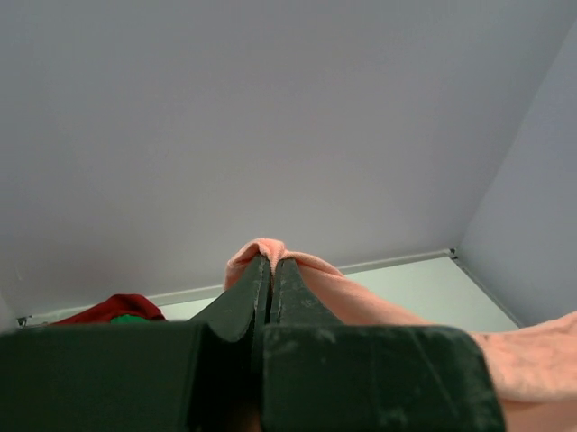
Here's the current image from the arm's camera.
What's the z-distance of the spot at x=458, y=310 from the camera? In cm, please.
Approximately 89.4 centimetres

What's the z-distance of the spot at x=471, y=237 from the camera? In cm, please.
Approximately 106.8 centimetres

What's the z-distance of the spot at x=224, y=27 from the camera? In cm, please.
Approximately 54.0 centimetres

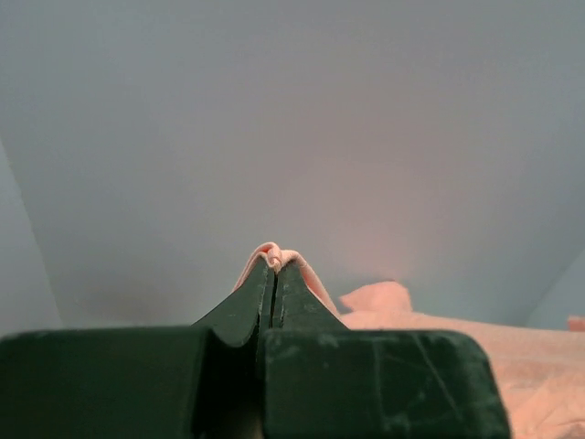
What's the z-distance of the spot at x=108, y=214 from the camera? In cm, please.
Approximately 64.2 centimetres

What's the z-distance of the spot at x=185, y=42 from the camera? In cm, please.
Approximately 49.1 centimetres

What's the z-distance of the spot at x=413, y=220 from the camera? In cm, please.
Approximately 72.8 centimetres

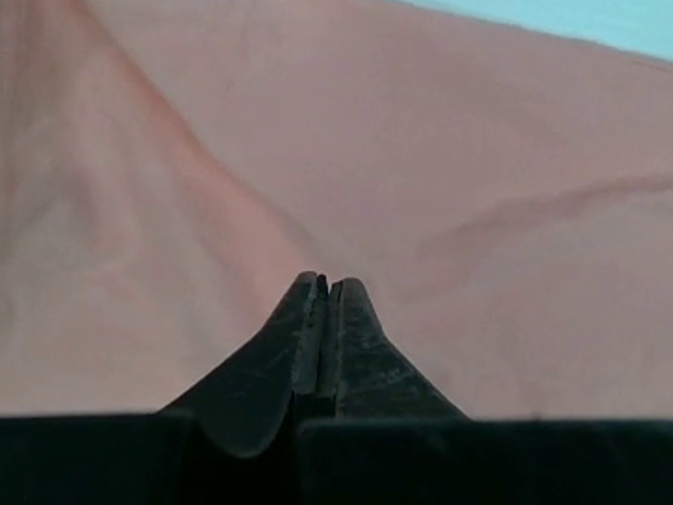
What's the z-distance of the spot at x=457, y=153 from the camera? In cm, please.
Approximately 26.8 centimetres

What's the z-distance of the spot at x=557, y=190 from the camera? In cm, please.
Approximately 27.3 centimetres

What's the z-distance of the spot at x=58, y=271 from the camera? In cm, please.
Approximately 26.7 centimetres

